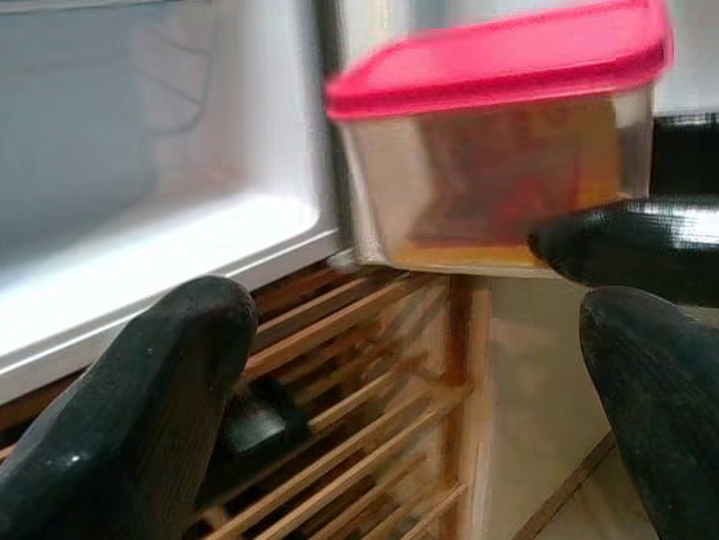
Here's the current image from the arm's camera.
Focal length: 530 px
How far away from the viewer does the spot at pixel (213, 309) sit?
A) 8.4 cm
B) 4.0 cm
A
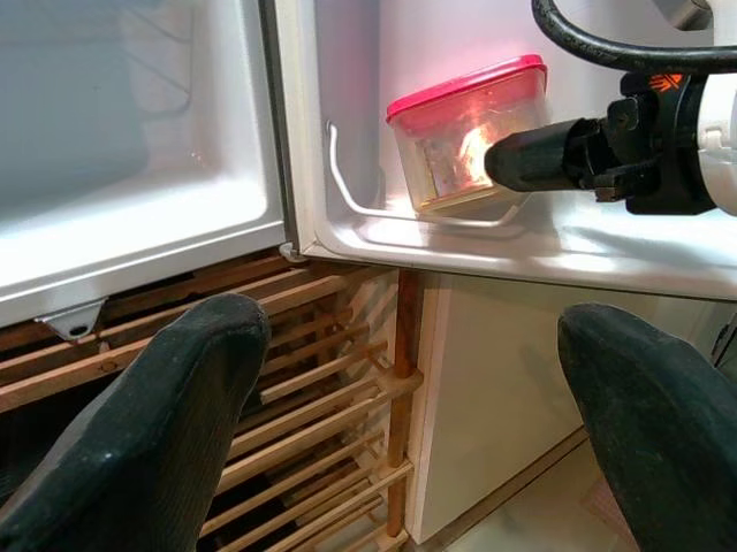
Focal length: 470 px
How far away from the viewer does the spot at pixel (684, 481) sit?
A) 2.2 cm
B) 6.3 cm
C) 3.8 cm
B
